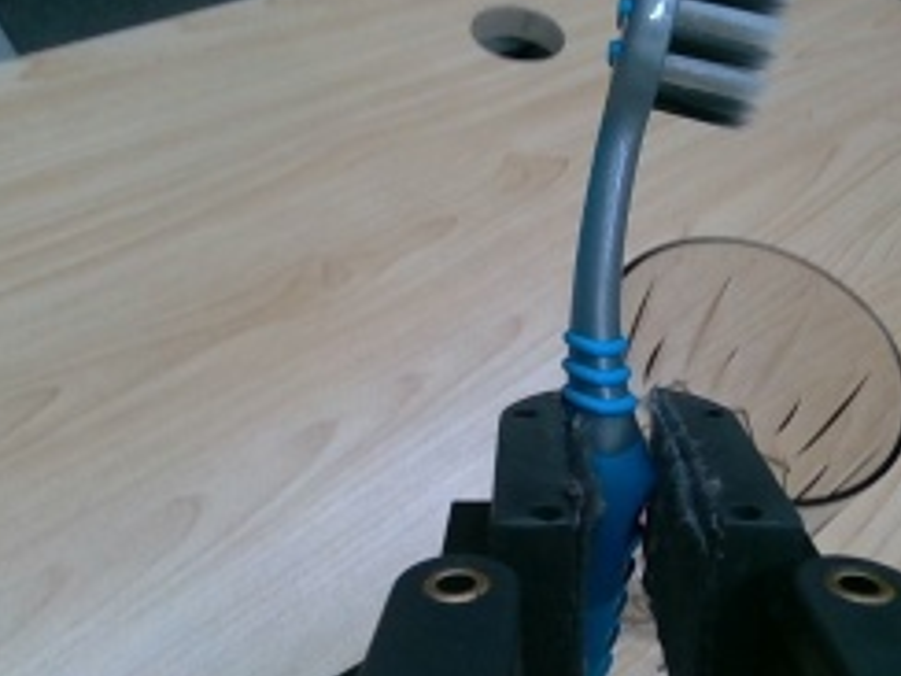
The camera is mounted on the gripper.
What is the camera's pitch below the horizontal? 52 degrees
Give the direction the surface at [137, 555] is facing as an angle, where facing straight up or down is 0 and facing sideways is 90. 0 degrees
